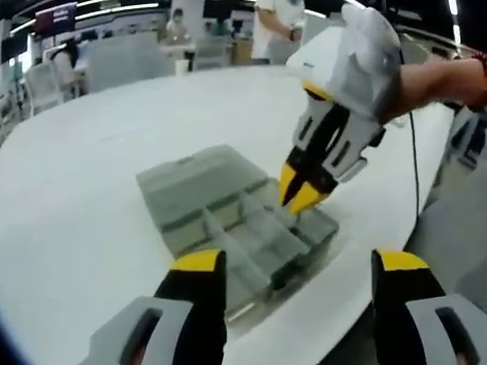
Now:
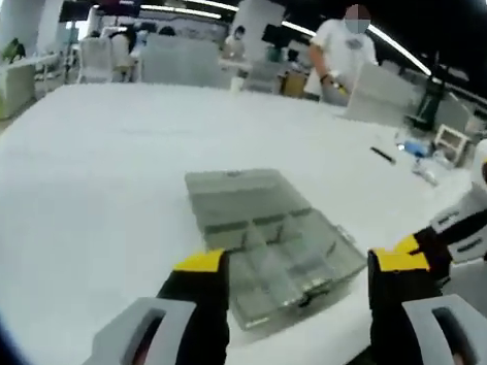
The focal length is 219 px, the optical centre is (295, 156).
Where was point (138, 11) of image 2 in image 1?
[74, 24]
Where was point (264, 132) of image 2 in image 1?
[214, 108]
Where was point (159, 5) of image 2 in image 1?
[94, 11]
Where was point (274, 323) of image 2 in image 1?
[255, 312]
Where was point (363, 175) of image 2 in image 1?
hidden
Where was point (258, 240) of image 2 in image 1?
[216, 227]
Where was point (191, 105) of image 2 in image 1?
[138, 101]
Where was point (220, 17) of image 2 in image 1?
[157, 5]
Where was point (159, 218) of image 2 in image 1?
[123, 228]
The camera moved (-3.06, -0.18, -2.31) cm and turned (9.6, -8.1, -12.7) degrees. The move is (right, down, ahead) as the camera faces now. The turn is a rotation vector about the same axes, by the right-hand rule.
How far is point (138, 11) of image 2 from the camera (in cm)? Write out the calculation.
Match in image 1: (74, 24)
Lens distortion: too large to triangulate
Depth ≈ 177.4 cm
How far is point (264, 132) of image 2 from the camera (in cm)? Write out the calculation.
Match in image 1: (214, 108)
Lens distortion: too large to triangulate
Depth ≈ 66.2 cm
